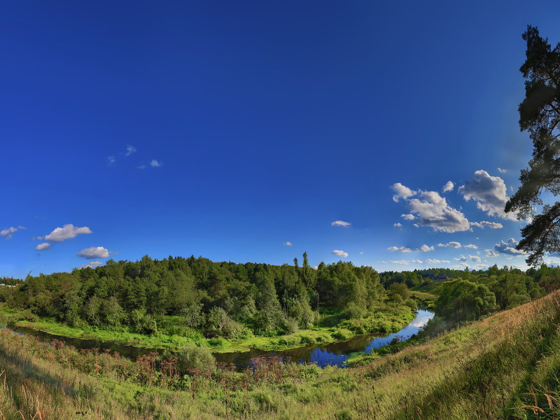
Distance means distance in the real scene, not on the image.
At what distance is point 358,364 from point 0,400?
88.9ft

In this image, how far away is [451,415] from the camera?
4611 millimetres

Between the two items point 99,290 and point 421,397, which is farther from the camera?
point 99,290

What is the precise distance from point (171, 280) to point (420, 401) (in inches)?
2478

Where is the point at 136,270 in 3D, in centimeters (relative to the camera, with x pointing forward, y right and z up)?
(7323, -3912, -1647)

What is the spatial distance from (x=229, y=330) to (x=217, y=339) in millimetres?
3327

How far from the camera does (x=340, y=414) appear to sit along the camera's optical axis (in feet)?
27.4

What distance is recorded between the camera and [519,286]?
4738cm

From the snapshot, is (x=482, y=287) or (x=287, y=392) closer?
(x=287, y=392)

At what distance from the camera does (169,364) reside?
18581mm

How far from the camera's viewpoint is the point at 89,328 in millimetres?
51522

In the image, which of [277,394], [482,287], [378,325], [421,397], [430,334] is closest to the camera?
[421,397]

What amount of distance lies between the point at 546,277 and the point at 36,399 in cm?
5697

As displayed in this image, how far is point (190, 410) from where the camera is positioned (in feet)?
32.5

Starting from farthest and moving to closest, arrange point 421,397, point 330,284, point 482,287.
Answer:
point 330,284 > point 482,287 > point 421,397

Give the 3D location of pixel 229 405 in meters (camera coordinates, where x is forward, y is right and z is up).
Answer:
(12.32, -2.34, -8.67)

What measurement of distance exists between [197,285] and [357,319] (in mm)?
38383

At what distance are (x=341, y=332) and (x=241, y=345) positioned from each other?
16.7 metres

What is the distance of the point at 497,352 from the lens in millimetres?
6290

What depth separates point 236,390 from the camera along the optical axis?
584 inches

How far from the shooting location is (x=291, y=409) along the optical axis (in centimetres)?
1068

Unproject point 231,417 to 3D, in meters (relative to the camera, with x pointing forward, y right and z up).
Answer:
(9.68, -1.77, -7.21)

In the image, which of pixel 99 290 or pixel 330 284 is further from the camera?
pixel 330 284
